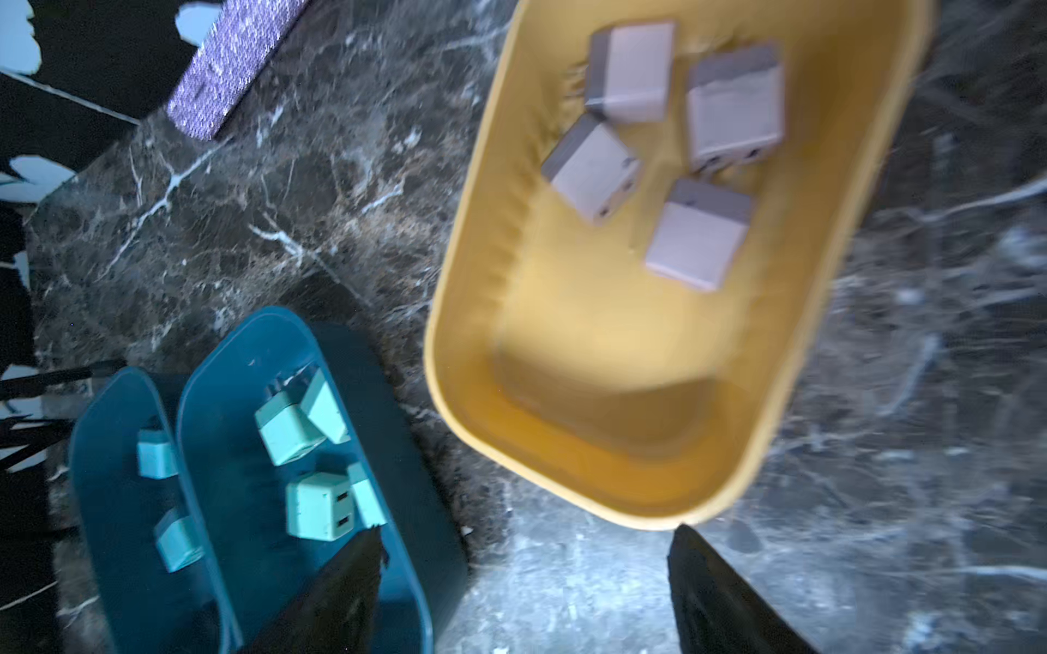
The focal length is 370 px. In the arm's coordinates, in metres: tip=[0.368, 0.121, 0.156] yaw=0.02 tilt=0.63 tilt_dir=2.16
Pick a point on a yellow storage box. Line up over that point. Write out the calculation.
Yellow storage box: at (566, 369)
Where the gripper would land: (604, 433)
Offset right in the image: about -0.023 m
Offset up in the image: about 0.036 m
Image right, in the arm's axes = (cos(yaw), sin(yaw)) = (cos(0.02), sin(0.02)) = (1.000, 0.020)
Image up, in the arm's axes = (-sin(yaw), cos(yaw)) = (-0.020, 1.000)
Move = offset right * image right + offset up * image up = -0.023 * (1.000, 0.020) + 0.036 * (-0.020, 1.000) = (-0.024, 0.036) m
Goal = tip + move = (0.368, 0.121) + (-0.024, 0.036) = (0.344, 0.157) m
Length of the move = sqrt((-0.024)^2 + 0.036^2) = 0.043 m
Lined up to begin with (within 0.02 m)? 0.043 >= 0.02, so no
